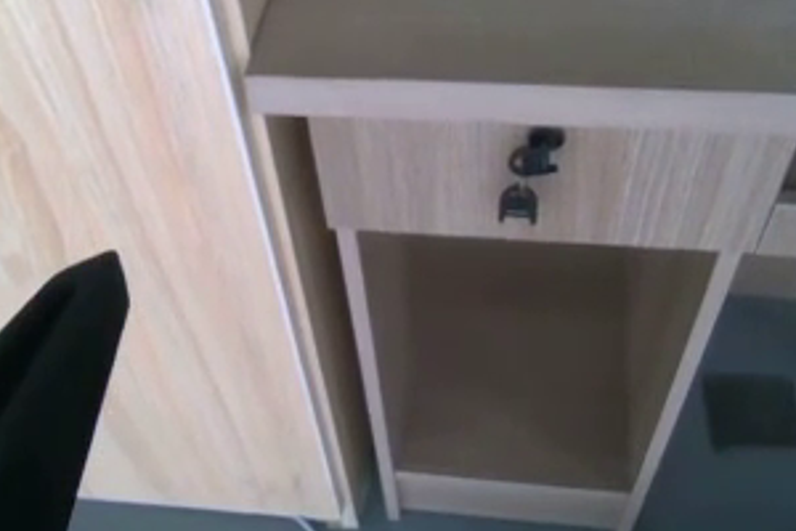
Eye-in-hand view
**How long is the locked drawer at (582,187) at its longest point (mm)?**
297 millimetres.

